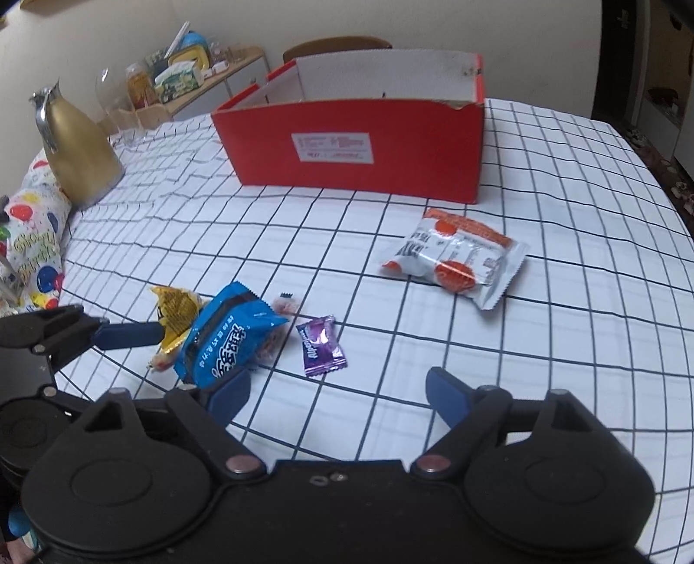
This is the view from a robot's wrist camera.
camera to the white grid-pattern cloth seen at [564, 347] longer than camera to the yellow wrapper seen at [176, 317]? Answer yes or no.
No
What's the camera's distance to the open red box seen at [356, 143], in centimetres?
27
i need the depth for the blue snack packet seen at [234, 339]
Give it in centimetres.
20
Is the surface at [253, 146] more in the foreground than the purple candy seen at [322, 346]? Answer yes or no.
No
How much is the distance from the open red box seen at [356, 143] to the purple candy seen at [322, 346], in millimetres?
185
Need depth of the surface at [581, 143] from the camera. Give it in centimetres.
33
